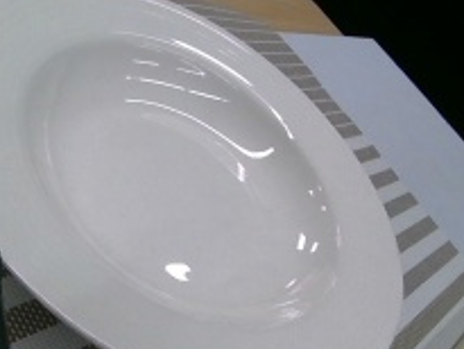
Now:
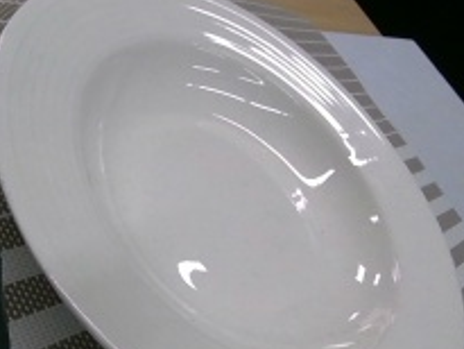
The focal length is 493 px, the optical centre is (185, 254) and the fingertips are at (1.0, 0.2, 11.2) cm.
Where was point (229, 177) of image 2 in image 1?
[172, 159]
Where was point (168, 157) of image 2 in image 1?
[111, 143]
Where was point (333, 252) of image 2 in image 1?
[275, 224]
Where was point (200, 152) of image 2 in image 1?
[143, 138]
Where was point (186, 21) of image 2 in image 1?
[127, 21]
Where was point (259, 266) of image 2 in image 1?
[201, 236]
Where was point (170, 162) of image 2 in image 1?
[113, 147]
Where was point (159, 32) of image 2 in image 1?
[100, 31]
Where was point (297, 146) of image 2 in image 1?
[238, 128]
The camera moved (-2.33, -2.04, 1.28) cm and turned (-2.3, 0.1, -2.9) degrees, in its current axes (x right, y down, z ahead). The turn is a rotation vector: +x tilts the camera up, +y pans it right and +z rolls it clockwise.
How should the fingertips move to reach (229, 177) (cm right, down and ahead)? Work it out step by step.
Match in image 1: (172, 159)
Lens distortion: small
Without the rotation = (172, 159) rotated by (2.3, -0.1, 2.9) degrees = (176, 138)
Disparity in x = 176 − 229 = -53 px
Pixels from centre = 176 − 185 = -9 px
Depth = (focal length × move right − pixels from centre × move ahead) ÷ disparity = (493 × (-2.33) − (-9) × 1.28) ÷ (-53) = (-1148.69 − (-11.52)) ÷ (-53) = -1137.17 ÷ (-53) = 21.5 cm
Right of the camera = (x − centre x) × depth ÷ focal length = (229 − 185) × 21.5 ÷ 493 = 1.9 cm
Down from the camera = (y − centre y) × depth ÷ focal length = (177 − 254) × 21.5 ÷ 493 = -3.4 cm
Offset = (right, down, depth) − fingertips = (1.9, -3.4, 21.5) − (1.0, 0.2, 11.2) = (0.9, -3.6, 10.3) cm
Between the fingers? no
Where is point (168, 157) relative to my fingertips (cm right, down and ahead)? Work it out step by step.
Match in image 1: (111, 143)
Lens distortion: small
Without the rotation = (111, 143) rotated by (2.3, -0.1, 2.9) degrees = (116, 118)
Disparity in x = 116 − 168 = -52 px
Pixels from centre = 116 − 185 = -69 px
Depth = (focal length × move right − pixels from centre × move ahead) ÷ disparity = (493 × (-2.33) − (-69) × 1.28) ÷ (-52) = (-1148.69 − (-88.32)) ÷ (-52) = -1060.37 ÷ (-52) = 20.4 cm
Right of the camera = (x − centre x) × depth ÷ focal length = (168 − 185) × 20.4 ÷ 493 = -0.7 cm
Down from the camera = (y − centre y) × depth ÷ focal length = (157 − 254) × 20.4 ÷ 493 = -4.0 cm
Offset = (right, down, depth) − fingertips = (-0.7, -4.0, 20.4) − (1.0, 0.2, 11.2) = (-1.7, -4.2, 9.2) cm
Between the fingers? no
